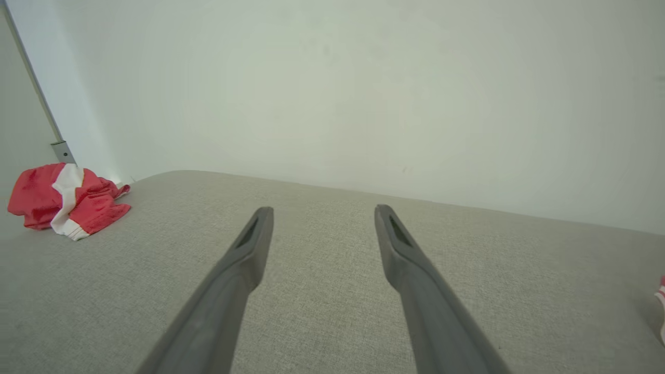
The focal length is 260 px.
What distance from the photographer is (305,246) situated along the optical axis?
11.90 inches

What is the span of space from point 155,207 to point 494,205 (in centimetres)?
64.3

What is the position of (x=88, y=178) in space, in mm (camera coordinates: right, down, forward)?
(-421, -47, 422)

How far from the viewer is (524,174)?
483 millimetres

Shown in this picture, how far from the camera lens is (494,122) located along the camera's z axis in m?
0.469

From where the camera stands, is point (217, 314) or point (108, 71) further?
point (108, 71)

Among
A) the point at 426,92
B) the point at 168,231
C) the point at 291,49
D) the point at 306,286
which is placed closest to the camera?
the point at 306,286

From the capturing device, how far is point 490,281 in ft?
0.804

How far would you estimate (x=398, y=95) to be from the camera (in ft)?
1.686

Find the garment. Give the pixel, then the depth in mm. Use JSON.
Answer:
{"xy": [65, 200], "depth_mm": 367}

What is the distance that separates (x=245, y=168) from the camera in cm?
74.4

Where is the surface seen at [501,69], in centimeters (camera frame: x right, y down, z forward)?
(29.6, -24.1, 43.4)

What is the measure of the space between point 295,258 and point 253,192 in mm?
208

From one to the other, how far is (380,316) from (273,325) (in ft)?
0.302

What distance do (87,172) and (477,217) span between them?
0.661 metres

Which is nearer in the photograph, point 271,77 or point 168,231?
point 168,231

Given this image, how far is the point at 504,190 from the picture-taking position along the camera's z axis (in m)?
0.508

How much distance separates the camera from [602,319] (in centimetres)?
20.3
